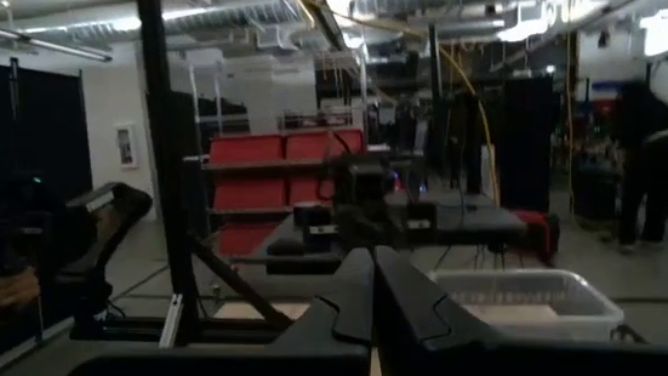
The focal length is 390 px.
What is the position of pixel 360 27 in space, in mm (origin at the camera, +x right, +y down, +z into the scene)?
(290, -1778, 4411)

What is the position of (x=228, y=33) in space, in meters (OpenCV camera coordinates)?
(-1.180, -1.720, 4.392)

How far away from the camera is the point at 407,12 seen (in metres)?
4.377

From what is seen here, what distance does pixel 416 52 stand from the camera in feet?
14.712

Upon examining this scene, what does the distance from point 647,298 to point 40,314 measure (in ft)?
12.532

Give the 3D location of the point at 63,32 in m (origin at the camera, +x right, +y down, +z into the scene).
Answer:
(-2.753, -1.584, 3.945)

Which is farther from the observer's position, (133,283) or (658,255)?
(658,255)

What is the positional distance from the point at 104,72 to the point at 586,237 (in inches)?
199.26

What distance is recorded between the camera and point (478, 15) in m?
4.663

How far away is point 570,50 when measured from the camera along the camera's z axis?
4.490 metres

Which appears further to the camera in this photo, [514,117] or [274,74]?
[274,74]

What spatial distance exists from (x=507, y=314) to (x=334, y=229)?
370 millimetres

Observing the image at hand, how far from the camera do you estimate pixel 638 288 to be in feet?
8.781

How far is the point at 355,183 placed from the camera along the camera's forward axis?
544 millimetres

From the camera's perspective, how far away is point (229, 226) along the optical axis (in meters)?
2.668

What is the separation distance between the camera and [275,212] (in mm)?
2618

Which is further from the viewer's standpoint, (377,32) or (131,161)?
(377,32)

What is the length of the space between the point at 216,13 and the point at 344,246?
4.161 metres

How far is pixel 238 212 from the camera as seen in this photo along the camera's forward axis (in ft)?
8.657

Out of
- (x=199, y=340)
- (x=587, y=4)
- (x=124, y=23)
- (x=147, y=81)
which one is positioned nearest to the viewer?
(x=147, y=81)

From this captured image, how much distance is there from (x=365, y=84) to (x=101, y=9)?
2767 millimetres

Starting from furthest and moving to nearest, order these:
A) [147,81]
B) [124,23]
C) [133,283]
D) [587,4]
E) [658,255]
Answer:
[587,4] → [124,23] → [658,255] → [133,283] → [147,81]

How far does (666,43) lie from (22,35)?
21.499 feet
